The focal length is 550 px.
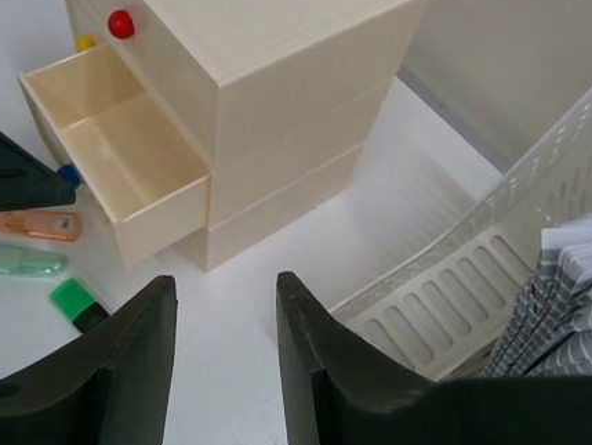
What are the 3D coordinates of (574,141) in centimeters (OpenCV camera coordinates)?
(21.0, -6.1, 43.1)

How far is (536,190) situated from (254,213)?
255mm

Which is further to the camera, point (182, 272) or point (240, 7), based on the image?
point (182, 272)

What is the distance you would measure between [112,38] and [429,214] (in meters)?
0.347

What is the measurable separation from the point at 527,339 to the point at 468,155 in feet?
1.148

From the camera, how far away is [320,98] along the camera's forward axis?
0.372 metres

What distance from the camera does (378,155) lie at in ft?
1.953

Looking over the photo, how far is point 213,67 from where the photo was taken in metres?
0.294

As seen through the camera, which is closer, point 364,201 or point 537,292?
point 537,292

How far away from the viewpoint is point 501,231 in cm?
55.9

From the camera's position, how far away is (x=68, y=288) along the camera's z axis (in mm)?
447

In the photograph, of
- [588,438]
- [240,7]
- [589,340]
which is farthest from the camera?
[240,7]

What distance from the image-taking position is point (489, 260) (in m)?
0.545

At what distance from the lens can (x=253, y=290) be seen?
493 mm

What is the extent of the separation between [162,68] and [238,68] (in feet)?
0.243

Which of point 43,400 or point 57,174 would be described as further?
point 57,174

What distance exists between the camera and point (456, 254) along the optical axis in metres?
0.541

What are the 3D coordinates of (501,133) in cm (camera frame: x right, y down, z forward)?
(22.6, -9.9, 62.2)

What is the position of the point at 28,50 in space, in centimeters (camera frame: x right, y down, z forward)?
(-30.3, -19.5, 58.7)

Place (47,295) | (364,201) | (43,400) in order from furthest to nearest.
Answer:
(364,201), (47,295), (43,400)

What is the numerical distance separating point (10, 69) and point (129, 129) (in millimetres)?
226

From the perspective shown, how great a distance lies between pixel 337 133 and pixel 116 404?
1.226 ft

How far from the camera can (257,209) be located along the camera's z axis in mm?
453
